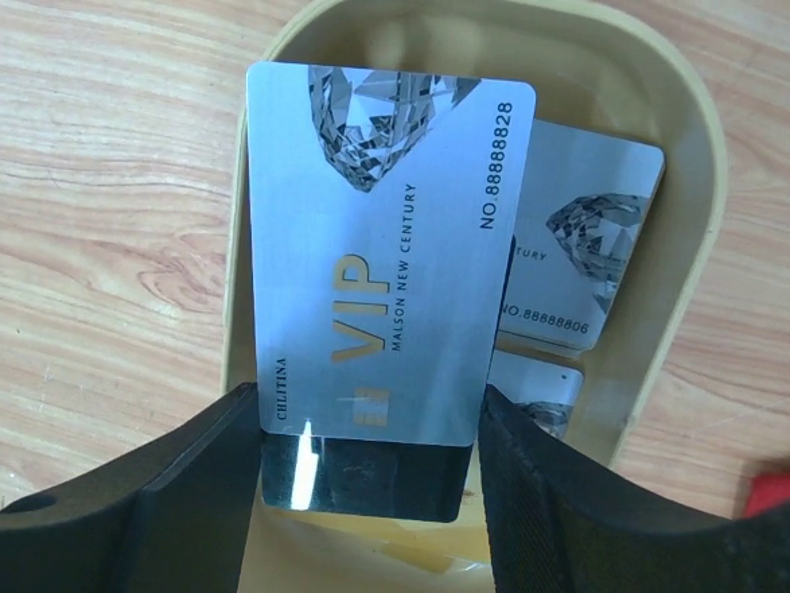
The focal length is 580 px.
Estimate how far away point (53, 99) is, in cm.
17.1
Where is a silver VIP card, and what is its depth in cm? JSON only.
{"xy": [389, 148], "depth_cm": 11.0}
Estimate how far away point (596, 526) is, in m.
0.060
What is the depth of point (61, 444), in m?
0.221
